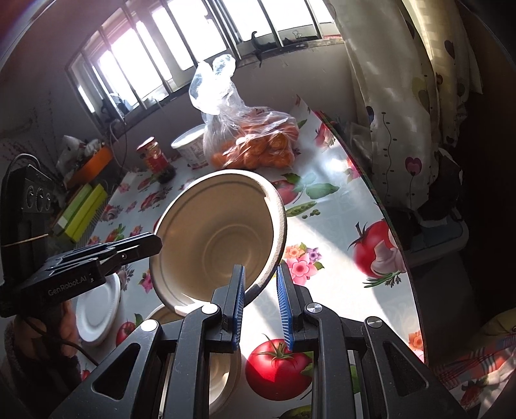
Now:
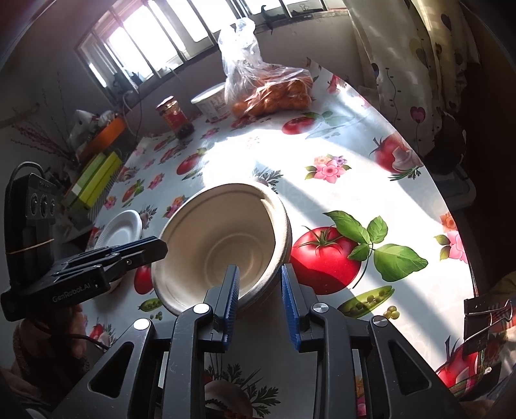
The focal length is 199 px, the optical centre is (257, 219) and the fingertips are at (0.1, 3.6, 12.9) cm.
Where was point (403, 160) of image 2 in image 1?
[385, 260]
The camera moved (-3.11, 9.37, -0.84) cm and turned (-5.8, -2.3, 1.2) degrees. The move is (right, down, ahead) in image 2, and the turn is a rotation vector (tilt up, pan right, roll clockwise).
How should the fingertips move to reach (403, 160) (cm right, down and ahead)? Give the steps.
Same point in image 1: (385, 260)
Lens distortion: too large to triangulate
Estimated depth ≈ 18.2 cm
Right of the camera ≈ 17.4 cm
Down from the camera ≈ -7.0 cm
Offset = (right, down, depth) − fingertips = (17.4, -7.0, 18.2) − (0.1, 3.6, 12.9) = (17.3, -10.6, 5.3) cm
Between the fingers? no
